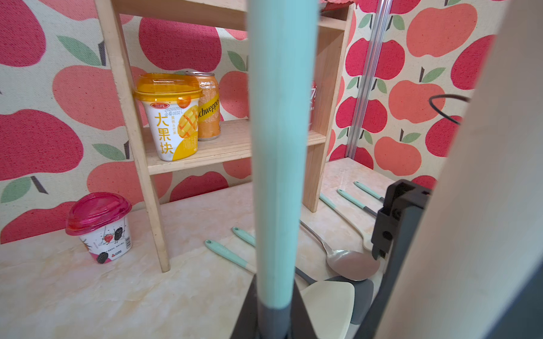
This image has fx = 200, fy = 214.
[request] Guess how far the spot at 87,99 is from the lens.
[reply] around 17 inches
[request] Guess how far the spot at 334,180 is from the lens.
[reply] around 29 inches
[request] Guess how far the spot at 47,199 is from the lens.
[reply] around 18 inches
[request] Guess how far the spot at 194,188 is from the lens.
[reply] around 25 inches
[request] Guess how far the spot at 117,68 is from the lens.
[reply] around 10 inches
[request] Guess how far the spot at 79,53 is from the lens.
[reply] around 16 inches
